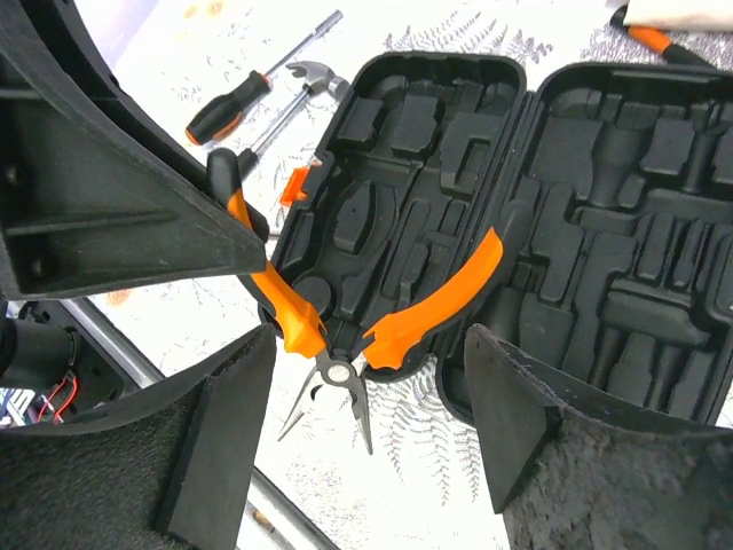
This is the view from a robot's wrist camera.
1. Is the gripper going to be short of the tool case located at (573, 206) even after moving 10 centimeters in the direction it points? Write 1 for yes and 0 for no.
1
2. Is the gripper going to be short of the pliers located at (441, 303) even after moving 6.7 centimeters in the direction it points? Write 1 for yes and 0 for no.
0
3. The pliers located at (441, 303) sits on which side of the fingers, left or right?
right
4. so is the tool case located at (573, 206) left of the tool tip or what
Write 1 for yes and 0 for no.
0
